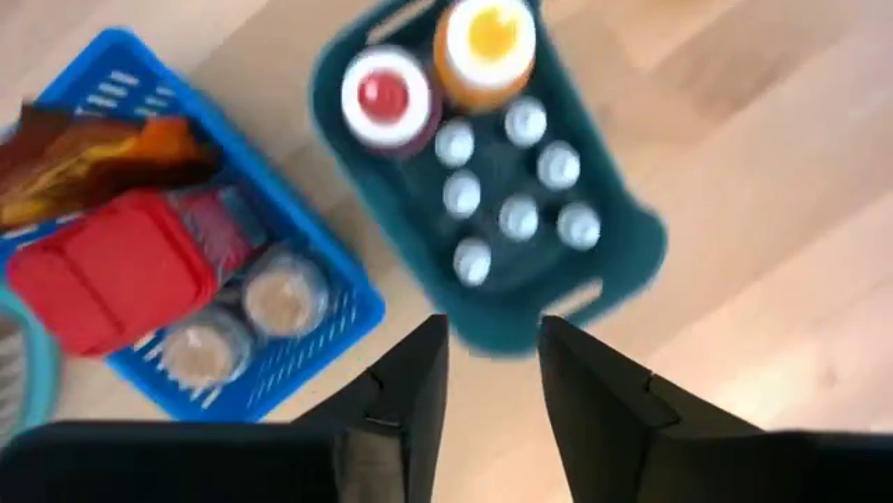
### how far in front of the tool tip is the red-capped bottle located at 384,95, along the approach
Roughly 4.6 centimeters.

### Still short of the red carton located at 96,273 after the jaws advance 10 centimeters straight ahead? Reply YES or NO.
NO.

### Which direction and how far sideways to align the fingertips with the blue bin located at 321,343?
6.9 centimeters to the left.

### How far must the end effector move forward until its tips are level with the brown packet?
Close to 4.7 centimeters.

### Fingers closer to the orange-capped bottle located at 486,34 or the dark teal bin located at 613,273?
Looks like the orange-capped bottle.

